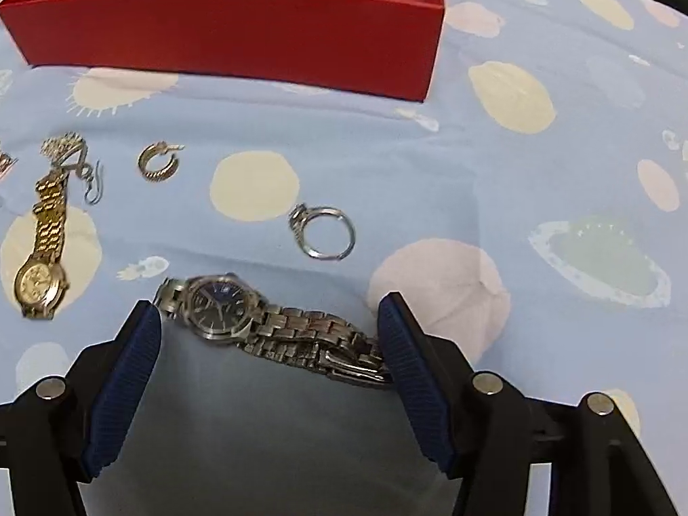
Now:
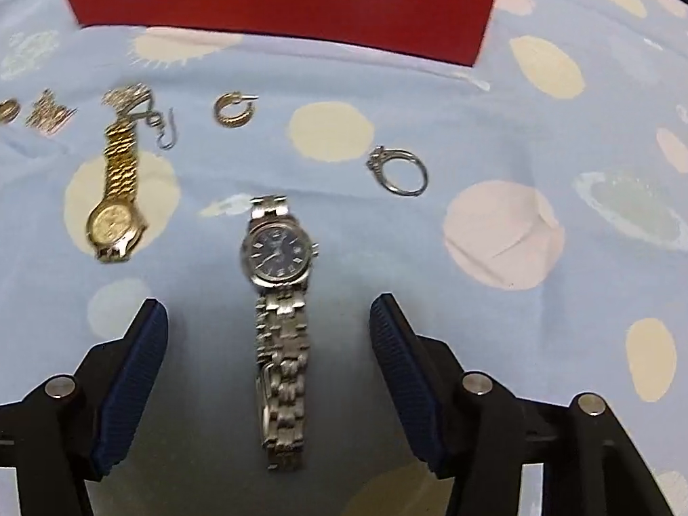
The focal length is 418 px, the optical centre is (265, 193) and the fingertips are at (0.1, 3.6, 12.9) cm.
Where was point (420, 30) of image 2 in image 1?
[365, 65]
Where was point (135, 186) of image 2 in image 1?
[61, 244]
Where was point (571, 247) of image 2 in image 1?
[518, 316]
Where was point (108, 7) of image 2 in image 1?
[52, 49]
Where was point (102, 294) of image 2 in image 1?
[29, 351]
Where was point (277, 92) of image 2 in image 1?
[204, 141]
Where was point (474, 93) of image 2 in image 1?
[420, 135]
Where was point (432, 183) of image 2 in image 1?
[359, 244]
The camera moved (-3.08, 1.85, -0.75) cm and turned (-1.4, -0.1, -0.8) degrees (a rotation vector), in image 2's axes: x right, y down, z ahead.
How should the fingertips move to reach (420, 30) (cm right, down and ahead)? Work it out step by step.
Match in image 1: (365, 65)
Lens distortion: too large to triangulate
Depth by eye ~ 17.3 cm
Right of the camera ~ 7.2 cm
Down from the camera ~ -7.5 cm
Offset = (right, down, depth) - fingertips = (7.2, -7.5, 17.3) - (0.1, 3.6, 12.9) = (7.1, -11.1, 4.4) cm
Between the fingers? no
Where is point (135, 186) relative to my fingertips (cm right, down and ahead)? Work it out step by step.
Match in image 1: (61, 244)
Lens distortion: too large to triangulate
Depth by eye ~ 16.3 cm
Right of the camera = (x - centre x) * depth / focal length = (135 - 265) * 16.3 / 418 = -5.1 cm
Down from the camera = (y - centre y) * depth / focal length = (186 - 193) * 16.3 / 418 = -0.3 cm
Offset = (right, down, depth) - fingertips = (-5.1, -0.3, 16.3) - (0.1, 3.6, 12.9) = (-5.2, -3.9, 3.4) cm
Between the fingers? no
